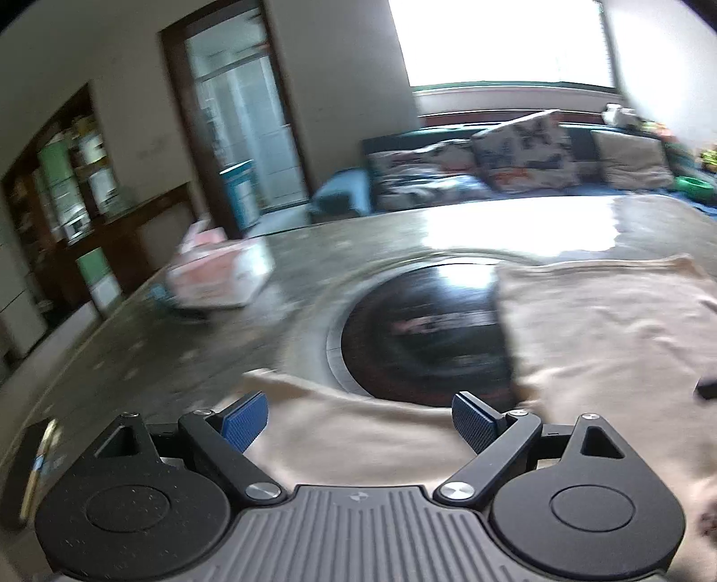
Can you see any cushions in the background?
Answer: Yes, on the sofa.
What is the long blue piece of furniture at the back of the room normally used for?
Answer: Sitting or lounging on.
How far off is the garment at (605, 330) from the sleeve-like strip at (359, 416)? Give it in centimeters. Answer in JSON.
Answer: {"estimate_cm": 21.8}
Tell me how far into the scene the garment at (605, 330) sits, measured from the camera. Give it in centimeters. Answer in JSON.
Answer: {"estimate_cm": 22.9}
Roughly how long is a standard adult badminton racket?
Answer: A standard badminton racket is about 67 centimetres long.
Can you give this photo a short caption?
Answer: A robot gripper with blue-padded fingers reaches toward a cream garment spread on a shiny surface in a living room.
